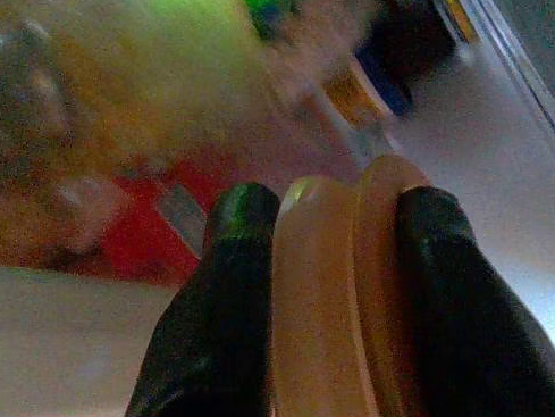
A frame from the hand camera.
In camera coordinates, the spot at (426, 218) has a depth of 8.1 cm.
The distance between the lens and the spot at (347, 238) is 8.1 cm.
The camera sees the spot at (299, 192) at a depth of 9.5 cm.
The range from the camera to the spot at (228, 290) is 6.7 cm.
